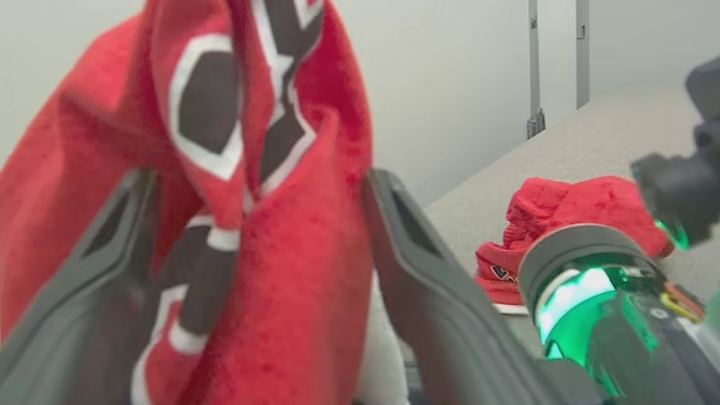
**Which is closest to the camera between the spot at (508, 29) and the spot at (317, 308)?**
spot at (317, 308)

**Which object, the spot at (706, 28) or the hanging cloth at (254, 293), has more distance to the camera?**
spot at (706, 28)

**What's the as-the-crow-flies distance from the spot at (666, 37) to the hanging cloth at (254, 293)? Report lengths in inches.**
54.3

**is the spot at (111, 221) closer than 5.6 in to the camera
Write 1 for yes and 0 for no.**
1

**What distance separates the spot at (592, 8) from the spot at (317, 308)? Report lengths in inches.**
55.4

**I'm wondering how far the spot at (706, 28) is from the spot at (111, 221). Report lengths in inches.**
54.3

